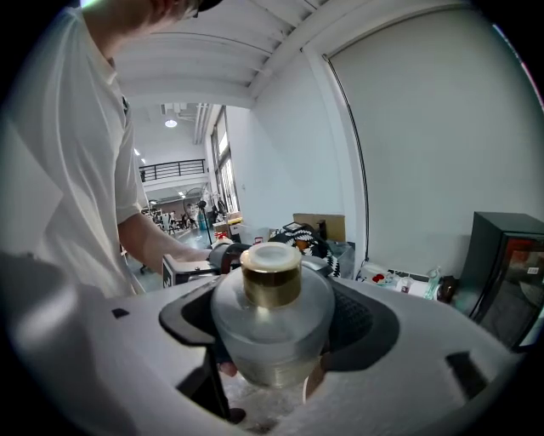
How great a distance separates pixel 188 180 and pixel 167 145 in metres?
2.03

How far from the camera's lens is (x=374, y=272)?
0.83 metres

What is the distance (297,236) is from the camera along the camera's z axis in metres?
0.83

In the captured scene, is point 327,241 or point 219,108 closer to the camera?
point 327,241

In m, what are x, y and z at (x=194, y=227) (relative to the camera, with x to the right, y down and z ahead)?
(-3.613, 0.529, 5.305)

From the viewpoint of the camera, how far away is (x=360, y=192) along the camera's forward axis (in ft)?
2.99

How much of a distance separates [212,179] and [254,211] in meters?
4.46

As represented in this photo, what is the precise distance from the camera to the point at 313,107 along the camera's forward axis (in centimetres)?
92.5

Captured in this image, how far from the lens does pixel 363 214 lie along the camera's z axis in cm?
95.1

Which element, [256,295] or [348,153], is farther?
[348,153]

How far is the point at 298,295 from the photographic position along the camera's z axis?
0.249ft

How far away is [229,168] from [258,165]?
96.32 inches

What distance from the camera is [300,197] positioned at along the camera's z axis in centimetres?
132.6

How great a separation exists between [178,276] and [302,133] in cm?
137.2

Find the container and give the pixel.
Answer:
(273, 320)

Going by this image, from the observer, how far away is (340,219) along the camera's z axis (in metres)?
0.97

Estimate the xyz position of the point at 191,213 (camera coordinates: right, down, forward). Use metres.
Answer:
(-3.650, -0.127, 5.169)

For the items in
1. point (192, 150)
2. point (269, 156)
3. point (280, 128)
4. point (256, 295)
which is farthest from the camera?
point (192, 150)
